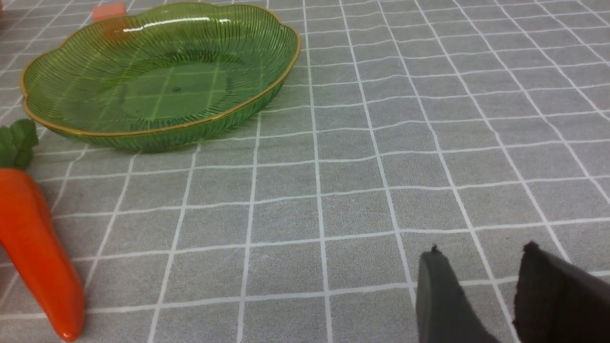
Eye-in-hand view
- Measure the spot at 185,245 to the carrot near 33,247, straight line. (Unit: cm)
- 8.5 cm
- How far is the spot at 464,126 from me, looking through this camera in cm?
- 35.7 cm
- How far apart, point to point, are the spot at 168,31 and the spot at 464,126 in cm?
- 32.8 cm
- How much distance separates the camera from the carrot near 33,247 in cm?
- 25.2 cm
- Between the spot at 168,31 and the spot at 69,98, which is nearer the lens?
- The spot at 69,98
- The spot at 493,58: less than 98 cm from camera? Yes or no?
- Yes
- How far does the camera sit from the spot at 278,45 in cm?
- 43.3 cm
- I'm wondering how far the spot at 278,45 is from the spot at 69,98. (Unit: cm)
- 19.9 cm
